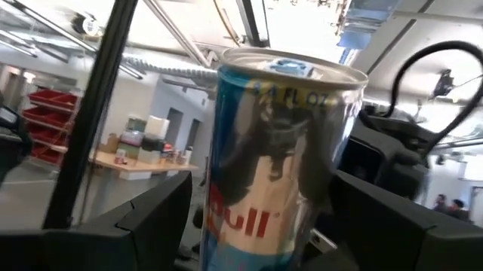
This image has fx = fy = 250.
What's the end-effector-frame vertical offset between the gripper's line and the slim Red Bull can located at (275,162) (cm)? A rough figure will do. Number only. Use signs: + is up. 2
